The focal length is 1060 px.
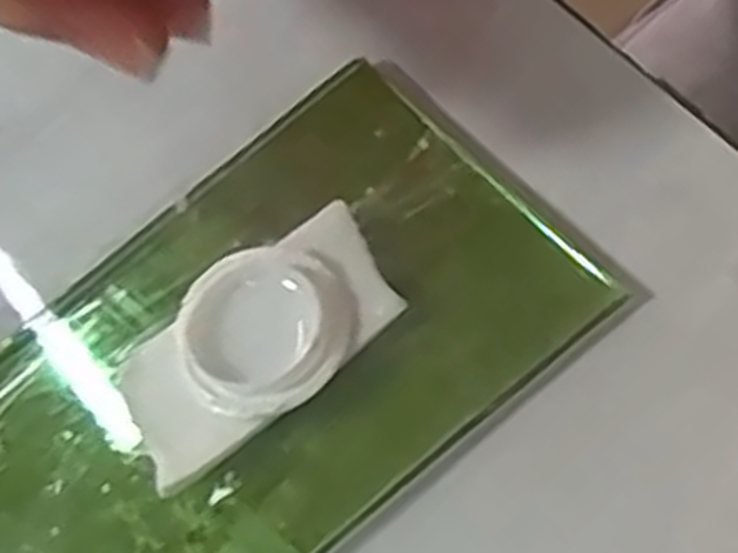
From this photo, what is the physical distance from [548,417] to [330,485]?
0.035m

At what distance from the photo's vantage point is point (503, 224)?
17.8cm

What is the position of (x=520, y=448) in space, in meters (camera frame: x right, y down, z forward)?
(0.024, 0.027, 0.166)

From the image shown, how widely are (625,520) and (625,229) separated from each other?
50 mm

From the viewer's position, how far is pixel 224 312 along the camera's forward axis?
177 mm

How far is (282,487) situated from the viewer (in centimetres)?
16.8

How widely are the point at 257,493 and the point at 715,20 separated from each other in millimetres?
279

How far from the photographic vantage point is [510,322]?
0.559 ft

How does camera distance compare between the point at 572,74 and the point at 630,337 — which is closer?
the point at 630,337

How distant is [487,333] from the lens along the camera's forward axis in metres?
0.171

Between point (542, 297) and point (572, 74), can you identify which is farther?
point (572, 74)

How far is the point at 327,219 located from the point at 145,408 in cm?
4.2

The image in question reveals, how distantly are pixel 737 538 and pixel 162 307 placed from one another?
0.100 m

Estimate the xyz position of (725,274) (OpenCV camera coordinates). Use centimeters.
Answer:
(5.9, -0.1, 16.8)

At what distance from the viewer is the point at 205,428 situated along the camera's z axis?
0.564 ft

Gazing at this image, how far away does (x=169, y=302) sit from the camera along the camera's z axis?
185mm

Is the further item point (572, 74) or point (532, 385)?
point (572, 74)

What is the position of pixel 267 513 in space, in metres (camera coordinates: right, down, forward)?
(-0.015, 0.036, 0.166)

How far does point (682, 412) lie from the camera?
0.526 feet

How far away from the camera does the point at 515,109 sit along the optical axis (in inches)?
7.49

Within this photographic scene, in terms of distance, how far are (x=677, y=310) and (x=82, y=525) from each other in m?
0.098
